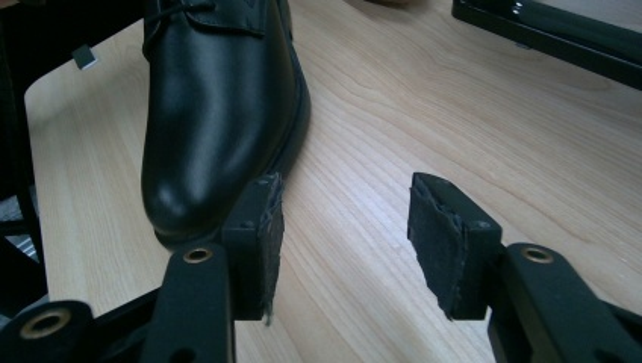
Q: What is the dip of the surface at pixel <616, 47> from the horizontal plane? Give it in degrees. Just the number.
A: 4
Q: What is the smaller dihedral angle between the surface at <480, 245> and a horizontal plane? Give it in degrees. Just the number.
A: 51
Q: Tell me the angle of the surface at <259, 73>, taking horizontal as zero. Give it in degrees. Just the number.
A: 38
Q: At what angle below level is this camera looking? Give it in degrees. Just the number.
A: 55
